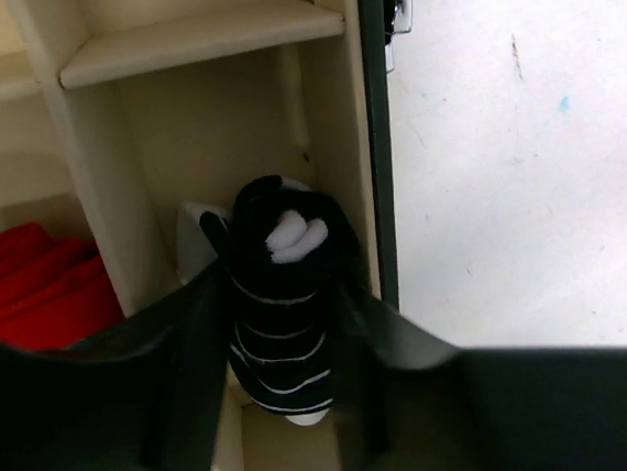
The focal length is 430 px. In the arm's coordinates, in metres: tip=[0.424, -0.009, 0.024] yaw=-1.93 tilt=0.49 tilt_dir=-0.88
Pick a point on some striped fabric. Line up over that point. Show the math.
Striped fabric: pixel (286, 242)
Going straight down, the gripper lands at: (278, 263)
Offset right in the image ≈ -0.002 m
Offset up in the image ≈ 0.022 m
Image right, in the arm's axes = (cos(yaw), sin(yaw)) = (cos(-1.93), sin(-1.93)) = (-0.352, -0.936)
Image up, in the arm's axes = (-sin(yaw), cos(yaw)) = (0.936, -0.352)
Move = offset right · image right + offset up · image up = -0.002 · (-0.352, -0.936) + 0.022 · (0.936, -0.352) = (0.021, -0.006) m
Goal = tip + move = (0.424, -0.009) + (0.021, -0.006) = (0.445, -0.015) m
Length of the move = √(0.021² + (-0.006)²) = 0.022 m
Lined up already (within 0.02 m)? 0.022 ≥ 0.02, so no
